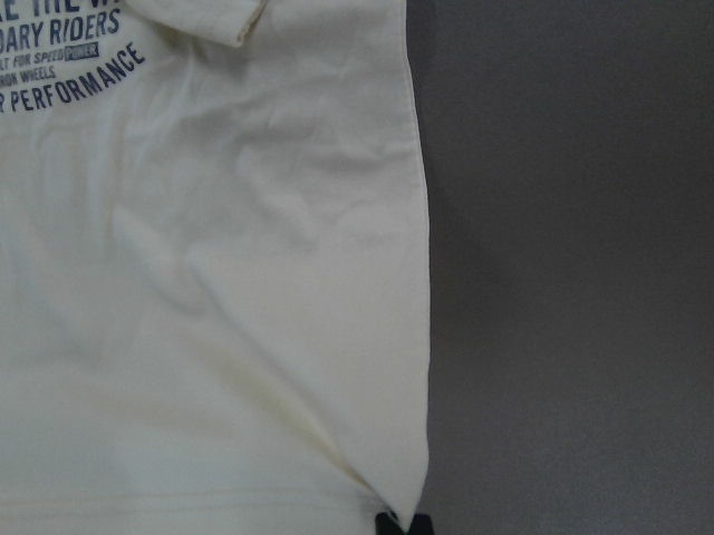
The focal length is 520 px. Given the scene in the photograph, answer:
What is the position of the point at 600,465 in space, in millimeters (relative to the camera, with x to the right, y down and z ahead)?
(114, 94, 242)

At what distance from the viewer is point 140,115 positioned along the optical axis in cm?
25.4

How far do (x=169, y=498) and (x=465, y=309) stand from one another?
180 millimetres

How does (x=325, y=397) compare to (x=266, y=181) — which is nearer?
(x=325, y=397)

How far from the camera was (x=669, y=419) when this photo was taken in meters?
0.23

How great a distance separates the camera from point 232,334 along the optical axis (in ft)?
0.84

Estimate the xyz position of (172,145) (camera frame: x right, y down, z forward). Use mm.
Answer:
(-91, -59, 253)

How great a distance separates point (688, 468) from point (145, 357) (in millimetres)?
268

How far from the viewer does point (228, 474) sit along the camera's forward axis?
9.85 inches

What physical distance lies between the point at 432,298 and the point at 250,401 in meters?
0.10

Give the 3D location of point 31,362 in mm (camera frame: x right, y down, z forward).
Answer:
(-178, 53, 280)

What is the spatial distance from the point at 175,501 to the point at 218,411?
5.4cm

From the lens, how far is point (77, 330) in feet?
0.90

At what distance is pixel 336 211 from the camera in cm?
24.4

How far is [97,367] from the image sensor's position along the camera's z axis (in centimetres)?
27.4

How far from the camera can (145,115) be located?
0.25m

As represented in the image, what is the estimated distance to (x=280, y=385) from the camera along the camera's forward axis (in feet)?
0.78

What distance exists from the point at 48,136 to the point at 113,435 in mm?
159

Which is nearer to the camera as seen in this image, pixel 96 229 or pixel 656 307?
pixel 656 307

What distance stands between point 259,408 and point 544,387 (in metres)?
0.13

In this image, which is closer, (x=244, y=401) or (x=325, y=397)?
(x=325, y=397)
